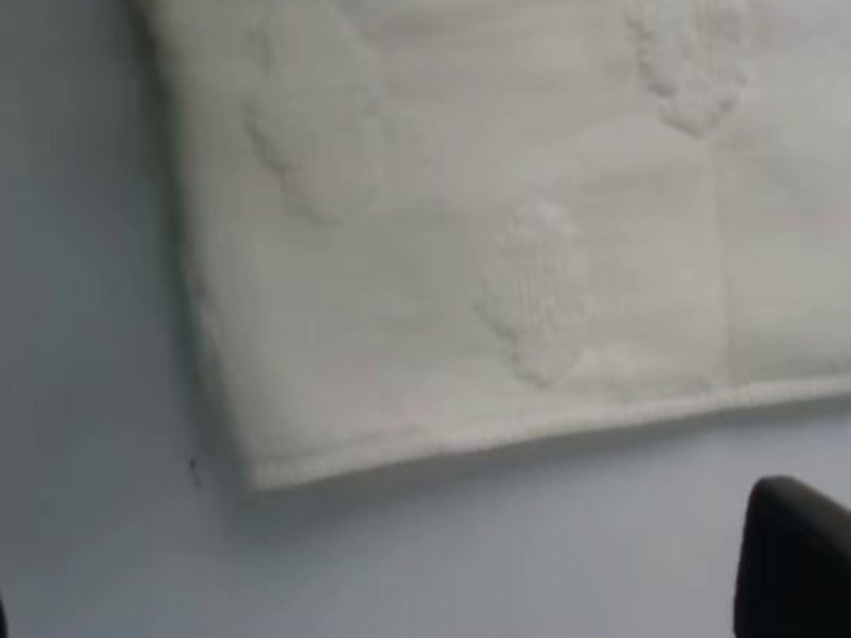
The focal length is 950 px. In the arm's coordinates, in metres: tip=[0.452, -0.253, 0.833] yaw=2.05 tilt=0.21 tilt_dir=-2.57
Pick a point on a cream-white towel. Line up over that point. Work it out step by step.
Cream-white towel: at (513, 129)
Spot straight below the gripper: (367, 306)
Gap right in the picture ≈ 0.034 m
Gap up in the picture ≈ 0.041 m
Picture right, in the arm's axes = (cos(yaw), sin(yaw)) = (cos(2.05), sin(2.05)) = (-0.461, 0.887)
Picture up, in the arm's axes = (-sin(yaw), cos(yaw)) = (-0.887, -0.461)
Move = gap right × picture right + gap up × picture up = 0.034 × (-0.461, 0.887) + 0.041 × (-0.887, -0.461) = (-0.052, 0.011) m
Target = tip + move = (0.452, -0.253) + (-0.052, 0.011) = (0.400, -0.242) m
Distance to move = √((-0.052)² + 0.011²) = 0.053 m
Lined up before the move (within 0.02 m)? 0.053 ≥ 0.02, so no
